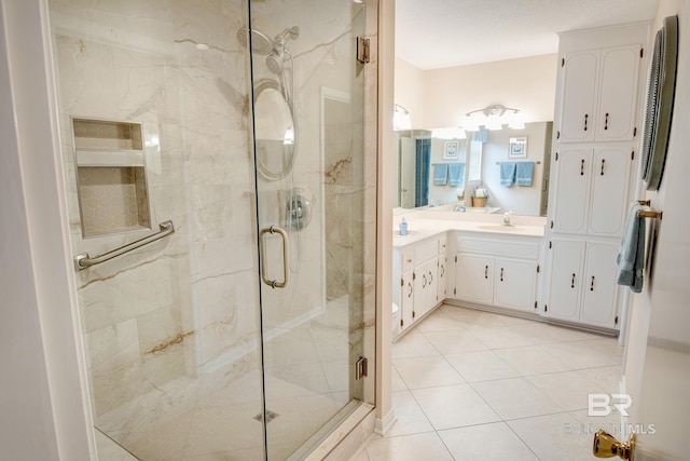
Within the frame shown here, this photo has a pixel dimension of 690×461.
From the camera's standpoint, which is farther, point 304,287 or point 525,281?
point 525,281

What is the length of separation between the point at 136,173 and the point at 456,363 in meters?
2.48

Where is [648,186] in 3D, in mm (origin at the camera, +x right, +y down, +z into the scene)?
(1383, -201, 1782)

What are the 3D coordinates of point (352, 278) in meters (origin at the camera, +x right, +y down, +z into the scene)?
(0.04, 0.26, 2.10)

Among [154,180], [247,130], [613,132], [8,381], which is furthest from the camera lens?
[613,132]

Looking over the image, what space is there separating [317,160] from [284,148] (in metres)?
0.19

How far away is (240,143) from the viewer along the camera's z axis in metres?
2.45

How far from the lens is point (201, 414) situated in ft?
7.37

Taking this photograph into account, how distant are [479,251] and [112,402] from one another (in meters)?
3.18

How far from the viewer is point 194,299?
233 centimetres

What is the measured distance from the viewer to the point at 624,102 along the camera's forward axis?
3080 mm

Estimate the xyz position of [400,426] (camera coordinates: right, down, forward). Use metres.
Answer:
(0.32, 1.12, 2.22)

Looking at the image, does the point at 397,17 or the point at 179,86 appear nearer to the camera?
the point at 179,86

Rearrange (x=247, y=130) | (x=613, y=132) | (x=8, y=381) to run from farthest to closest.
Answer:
(x=613, y=132), (x=247, y=130), (x=8, y=381)

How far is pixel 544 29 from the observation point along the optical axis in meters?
3.14

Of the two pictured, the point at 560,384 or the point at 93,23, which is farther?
the point at 560,384

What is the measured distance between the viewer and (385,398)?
218 cm

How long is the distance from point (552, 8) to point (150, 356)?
135 inches

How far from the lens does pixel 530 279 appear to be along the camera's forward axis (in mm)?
3650

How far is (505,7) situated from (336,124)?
1.68 m

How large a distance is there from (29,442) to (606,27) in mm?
3992

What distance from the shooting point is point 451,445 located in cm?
207

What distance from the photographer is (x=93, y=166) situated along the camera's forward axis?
181 cm
